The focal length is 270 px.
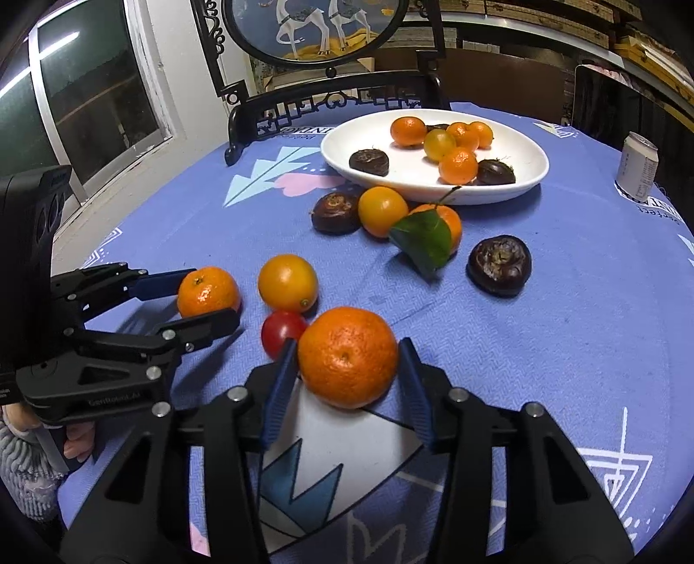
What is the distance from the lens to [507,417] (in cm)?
6.6

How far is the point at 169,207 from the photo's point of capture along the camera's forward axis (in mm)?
325

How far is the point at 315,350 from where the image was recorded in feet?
0.347

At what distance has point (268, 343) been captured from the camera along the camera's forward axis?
129mm

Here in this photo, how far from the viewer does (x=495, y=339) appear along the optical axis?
0.130m

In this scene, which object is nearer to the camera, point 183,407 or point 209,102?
point 183,407

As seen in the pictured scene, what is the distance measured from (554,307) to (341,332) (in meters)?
0.140

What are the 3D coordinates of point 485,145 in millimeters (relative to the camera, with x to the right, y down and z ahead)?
(172, -162, 271)

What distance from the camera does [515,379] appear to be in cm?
11.2

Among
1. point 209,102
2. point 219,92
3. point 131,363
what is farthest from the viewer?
point 209,102

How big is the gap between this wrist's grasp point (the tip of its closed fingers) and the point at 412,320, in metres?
0.043

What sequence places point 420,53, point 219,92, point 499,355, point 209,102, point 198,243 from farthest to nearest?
point 209,102 > point 219,92 > point 420,53 > point 198,243 > point 499,355

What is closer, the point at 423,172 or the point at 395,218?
the point at 395,218

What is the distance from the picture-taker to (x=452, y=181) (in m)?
0.213

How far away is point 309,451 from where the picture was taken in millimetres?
107

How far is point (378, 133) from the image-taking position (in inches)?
12.89

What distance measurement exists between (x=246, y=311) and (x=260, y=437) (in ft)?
0.399

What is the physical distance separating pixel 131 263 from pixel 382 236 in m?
0.292

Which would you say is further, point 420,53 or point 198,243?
point 420,53

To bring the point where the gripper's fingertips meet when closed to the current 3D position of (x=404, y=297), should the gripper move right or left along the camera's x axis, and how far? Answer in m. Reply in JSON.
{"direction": "right", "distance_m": 0.034}

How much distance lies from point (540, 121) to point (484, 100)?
0.583m

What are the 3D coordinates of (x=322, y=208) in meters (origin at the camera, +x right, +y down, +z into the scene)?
(-0.019, -0.053, 0.203)

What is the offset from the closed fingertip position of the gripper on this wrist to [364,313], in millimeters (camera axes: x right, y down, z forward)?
(6, -20, -14)

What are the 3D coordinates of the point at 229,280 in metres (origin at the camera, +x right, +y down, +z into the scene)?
(-0.076, 0.004, 0.162)

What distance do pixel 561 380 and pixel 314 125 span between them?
1.656 feet

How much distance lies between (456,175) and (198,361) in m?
0.246

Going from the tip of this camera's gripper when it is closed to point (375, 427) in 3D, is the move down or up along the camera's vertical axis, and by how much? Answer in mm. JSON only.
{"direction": "down", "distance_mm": 36}
